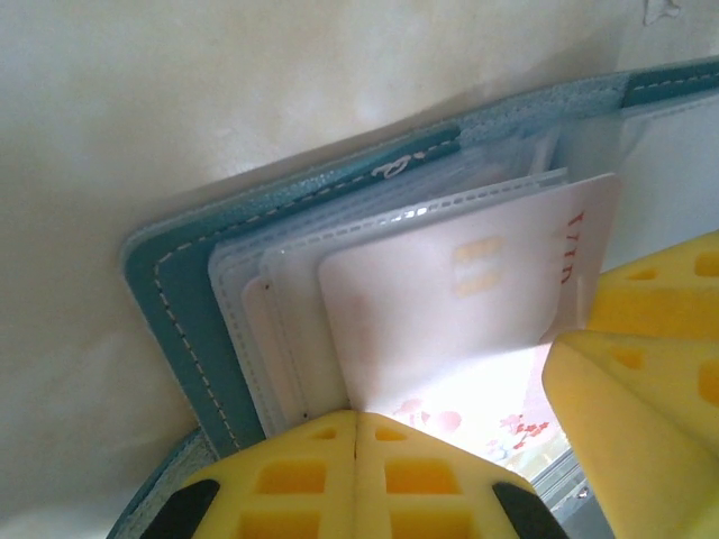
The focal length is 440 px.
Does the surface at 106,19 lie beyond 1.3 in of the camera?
yes
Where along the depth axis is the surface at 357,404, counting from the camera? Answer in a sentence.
That's 3.5 in.
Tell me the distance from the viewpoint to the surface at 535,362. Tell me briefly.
About 4.0 in.
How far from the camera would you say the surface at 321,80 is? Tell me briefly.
Roughly 2.5 in from the viewpoint.
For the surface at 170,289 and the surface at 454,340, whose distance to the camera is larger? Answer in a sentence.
The surface at 454,340, it's more distant.
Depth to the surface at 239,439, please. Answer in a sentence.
It's 3.2 in away.
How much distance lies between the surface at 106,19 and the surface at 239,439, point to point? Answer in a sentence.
It's about 2.7 in.
